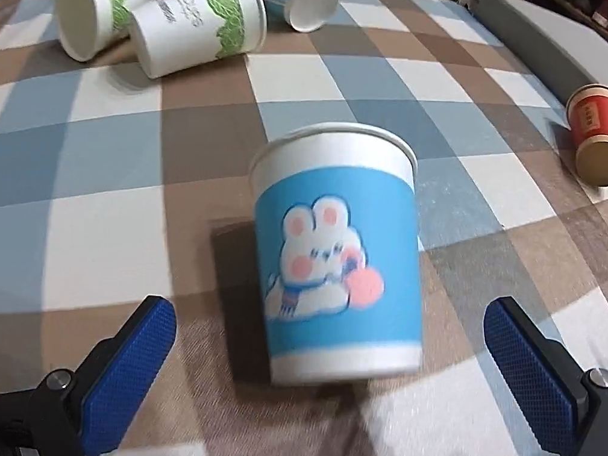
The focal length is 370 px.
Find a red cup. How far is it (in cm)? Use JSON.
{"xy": [595, 109], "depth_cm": 26.8}
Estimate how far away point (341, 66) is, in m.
0.289
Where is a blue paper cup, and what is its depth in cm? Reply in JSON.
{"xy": [334, 210], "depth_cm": 11.5}
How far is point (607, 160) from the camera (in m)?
0.253
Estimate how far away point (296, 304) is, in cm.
10.7
